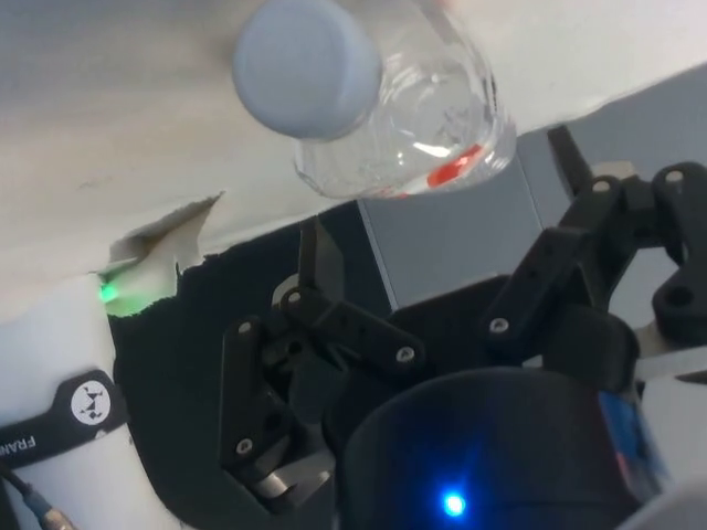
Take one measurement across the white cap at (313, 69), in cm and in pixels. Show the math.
True span ≈ 3.5 cm
Endpoints: (233, 69), (381, 69)
Apparent span = 381 − 233 = 148 px
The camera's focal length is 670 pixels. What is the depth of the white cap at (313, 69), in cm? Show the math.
Depth = focal length × true span ÷ apparent span = 670 × 3.5 ÷ 148 = 15.8 cm
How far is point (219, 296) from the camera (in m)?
1.164
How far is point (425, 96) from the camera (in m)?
0.193
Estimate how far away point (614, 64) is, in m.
0.519
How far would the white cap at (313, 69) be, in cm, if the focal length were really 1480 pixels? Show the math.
Depth = focal length × true span ÷ apparent span = 1480 × 3.5 ÷ 148 = 35.0 cm
